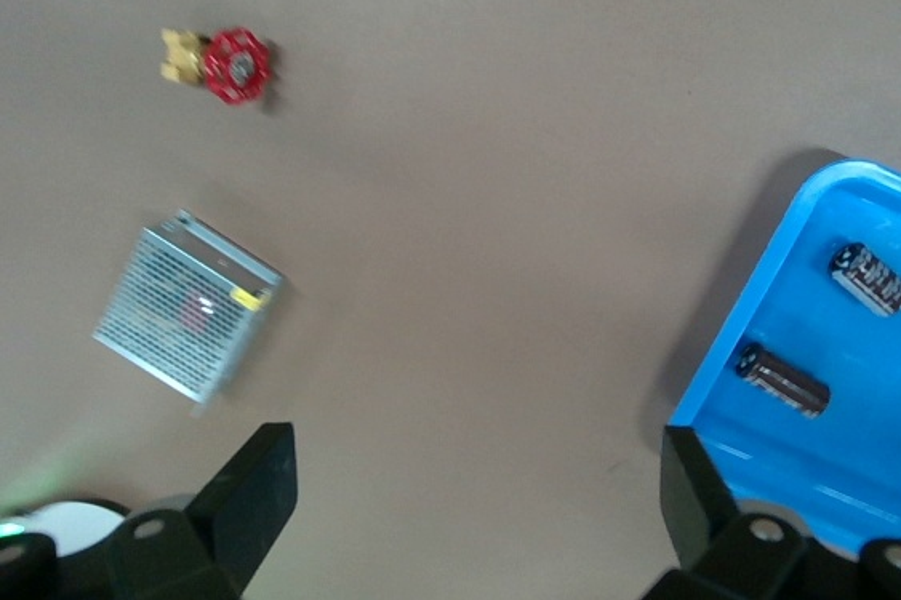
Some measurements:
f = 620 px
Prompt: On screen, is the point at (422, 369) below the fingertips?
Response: No.

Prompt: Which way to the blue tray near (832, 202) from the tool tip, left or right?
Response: Right for the blue tray near (832, 202).

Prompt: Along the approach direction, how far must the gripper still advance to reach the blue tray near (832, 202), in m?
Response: The blue tray near (832, 202) is 0.269 m ahead.

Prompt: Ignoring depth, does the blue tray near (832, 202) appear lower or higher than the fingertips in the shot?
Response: In the shot, the blue tray near (832, 202) appears higher than the fingertips.

